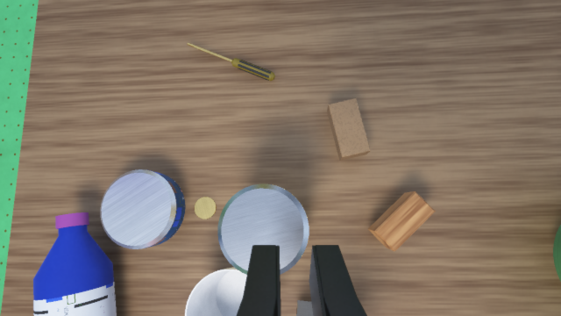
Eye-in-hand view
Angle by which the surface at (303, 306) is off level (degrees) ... 71
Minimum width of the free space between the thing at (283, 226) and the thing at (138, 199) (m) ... 0.067
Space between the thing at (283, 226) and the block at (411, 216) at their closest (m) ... 0.066
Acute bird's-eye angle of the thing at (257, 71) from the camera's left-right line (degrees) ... 24
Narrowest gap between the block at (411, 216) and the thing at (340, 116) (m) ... 0.059
